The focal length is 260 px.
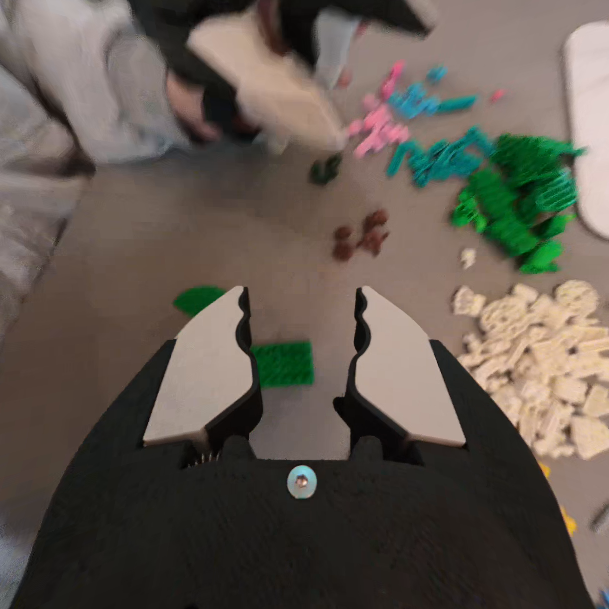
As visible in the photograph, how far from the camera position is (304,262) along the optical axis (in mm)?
219

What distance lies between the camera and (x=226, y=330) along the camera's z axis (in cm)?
9.5

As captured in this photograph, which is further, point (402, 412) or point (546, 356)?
point (546, 356)

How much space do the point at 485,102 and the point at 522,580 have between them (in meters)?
0.337

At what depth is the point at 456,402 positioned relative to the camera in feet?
0.229

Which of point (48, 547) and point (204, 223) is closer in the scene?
point (48, 547)

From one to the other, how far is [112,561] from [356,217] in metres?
0.232

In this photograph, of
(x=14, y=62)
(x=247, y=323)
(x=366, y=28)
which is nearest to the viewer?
(x=247, y=323)

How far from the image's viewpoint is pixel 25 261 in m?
0.212

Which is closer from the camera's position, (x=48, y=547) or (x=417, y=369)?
(x=48, y=547)

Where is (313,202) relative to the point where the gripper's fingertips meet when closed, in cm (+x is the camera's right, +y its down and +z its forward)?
(0.9, -8.4, 8.6)

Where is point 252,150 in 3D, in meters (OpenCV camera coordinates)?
(-0.050, -0.147, 0.244)

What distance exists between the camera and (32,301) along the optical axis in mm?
225

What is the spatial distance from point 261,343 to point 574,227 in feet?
0.906

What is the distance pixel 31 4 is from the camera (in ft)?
0.664

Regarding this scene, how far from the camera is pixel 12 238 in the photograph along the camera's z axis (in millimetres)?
197

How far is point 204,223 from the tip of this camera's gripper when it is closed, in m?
0.141

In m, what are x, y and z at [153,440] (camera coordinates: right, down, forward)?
(-0.036, 0.032, 0.061)

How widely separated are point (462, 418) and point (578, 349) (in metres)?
0.199

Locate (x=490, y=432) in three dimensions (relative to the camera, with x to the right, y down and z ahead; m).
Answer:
(0.045, 0.031, 0.062)

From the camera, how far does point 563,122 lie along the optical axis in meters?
0.231

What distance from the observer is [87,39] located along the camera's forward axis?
0.191 metres

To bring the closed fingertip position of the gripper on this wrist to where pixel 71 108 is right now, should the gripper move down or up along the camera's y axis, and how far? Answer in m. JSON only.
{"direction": "up", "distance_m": 0.161}

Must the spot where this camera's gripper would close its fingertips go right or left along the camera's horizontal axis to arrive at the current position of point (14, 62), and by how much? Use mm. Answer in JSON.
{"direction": "left", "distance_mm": 243}

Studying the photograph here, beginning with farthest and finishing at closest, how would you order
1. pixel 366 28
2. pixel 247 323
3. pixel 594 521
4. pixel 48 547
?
1. pixel 366 28
2. pixel 594 521
3. pixel 247 323
4. pixel 48 547

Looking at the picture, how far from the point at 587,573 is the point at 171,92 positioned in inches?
17.01

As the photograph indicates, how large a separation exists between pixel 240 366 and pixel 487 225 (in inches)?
9.32
